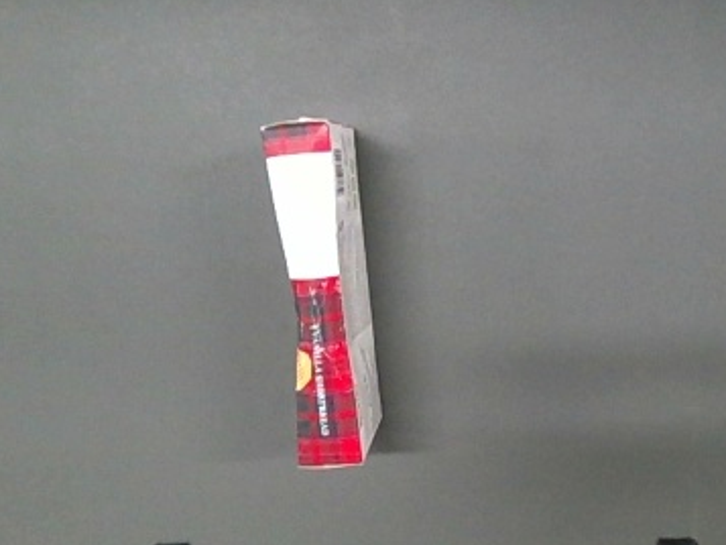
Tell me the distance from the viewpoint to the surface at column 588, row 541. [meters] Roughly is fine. 0.55 meters.
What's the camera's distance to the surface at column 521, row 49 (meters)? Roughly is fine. 0.50 meters.
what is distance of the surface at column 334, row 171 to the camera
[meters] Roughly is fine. 0.45 meters.
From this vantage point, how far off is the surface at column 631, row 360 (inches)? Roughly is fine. 21 inches.
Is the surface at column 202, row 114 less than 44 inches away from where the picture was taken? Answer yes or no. Yes.
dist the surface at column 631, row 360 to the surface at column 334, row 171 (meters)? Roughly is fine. 0.24 meters.
